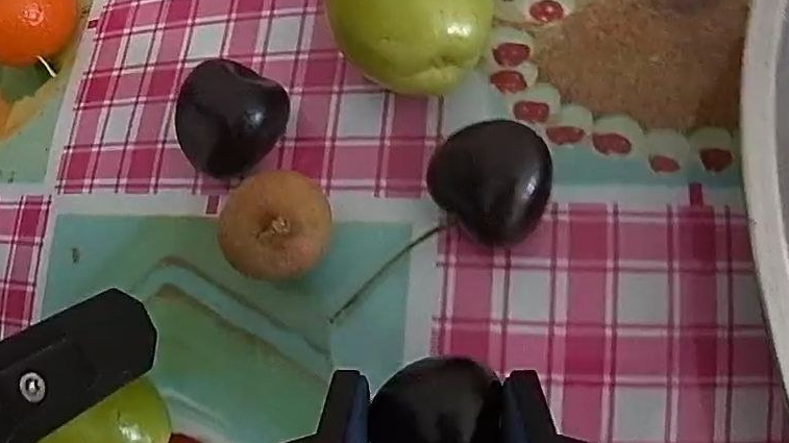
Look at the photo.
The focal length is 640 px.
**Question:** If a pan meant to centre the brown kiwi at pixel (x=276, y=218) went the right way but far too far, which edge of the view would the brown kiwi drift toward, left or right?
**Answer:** Right

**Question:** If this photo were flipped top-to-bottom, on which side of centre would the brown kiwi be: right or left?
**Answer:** Left

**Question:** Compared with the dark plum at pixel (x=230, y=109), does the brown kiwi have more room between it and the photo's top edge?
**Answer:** Yes

